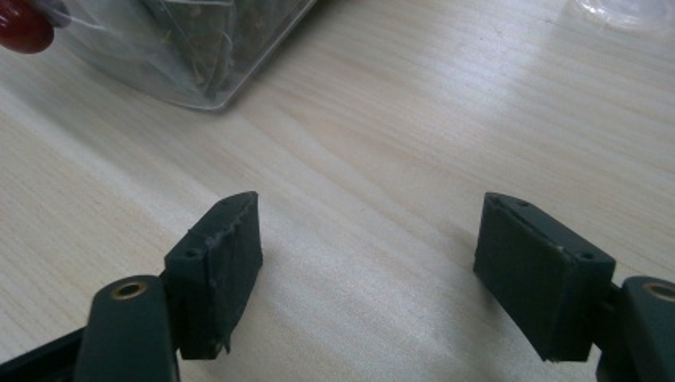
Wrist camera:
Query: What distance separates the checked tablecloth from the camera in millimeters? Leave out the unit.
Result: No checked tablecloth in this image
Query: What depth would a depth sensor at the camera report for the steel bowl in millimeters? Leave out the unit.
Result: Not in view
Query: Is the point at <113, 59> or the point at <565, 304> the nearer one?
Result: point at <565, 304>
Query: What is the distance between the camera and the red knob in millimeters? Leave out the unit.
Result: 111
